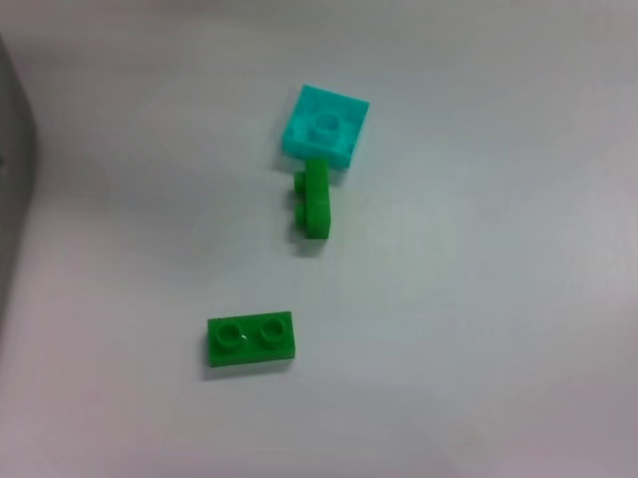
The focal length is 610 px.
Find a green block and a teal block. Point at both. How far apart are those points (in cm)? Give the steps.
Green block: at (262, 338), depth ≈ 21.9 cm
Teal block: at (324, 126), depth ≈ 27.2 cm
Gap in the image plane ≈ 8.9 cm
Depth gap = 27.2 - 21.9 = 5.3 cm
Distance = √(gap in the image plane² + depth gap²) = √(8.9² + 5.3²) = 10.4 cm
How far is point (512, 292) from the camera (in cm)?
24.7
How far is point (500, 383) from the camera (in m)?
0.229
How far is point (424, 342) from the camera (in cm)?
23.5
